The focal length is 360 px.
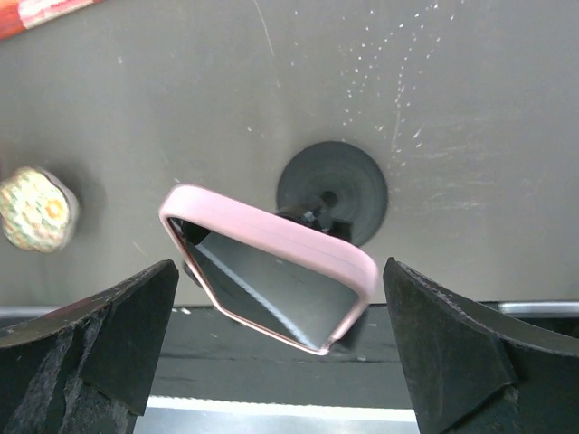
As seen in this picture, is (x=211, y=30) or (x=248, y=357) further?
(x=248, y=357)

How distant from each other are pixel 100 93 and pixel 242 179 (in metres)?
0.19

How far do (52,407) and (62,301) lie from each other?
0.46 meters

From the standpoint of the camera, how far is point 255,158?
0.37 metres

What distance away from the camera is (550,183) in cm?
32.0

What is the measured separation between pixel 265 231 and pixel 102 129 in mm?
385

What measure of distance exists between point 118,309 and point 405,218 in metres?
0.30

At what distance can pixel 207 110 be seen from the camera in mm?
378

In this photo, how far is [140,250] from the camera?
419 mm

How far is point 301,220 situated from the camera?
7.85 inches

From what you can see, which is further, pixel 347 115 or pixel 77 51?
pixel 77 51

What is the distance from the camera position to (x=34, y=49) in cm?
41.0

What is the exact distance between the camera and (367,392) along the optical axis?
0.38 metres

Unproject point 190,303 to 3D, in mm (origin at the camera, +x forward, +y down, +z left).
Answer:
(414, 97, 116)

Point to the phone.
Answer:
(271, 271)

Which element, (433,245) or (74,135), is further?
(74,135)

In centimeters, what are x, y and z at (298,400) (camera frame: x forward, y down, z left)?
(39.6, 20.2, -1.0)

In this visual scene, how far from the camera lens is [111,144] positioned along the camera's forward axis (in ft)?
1.34
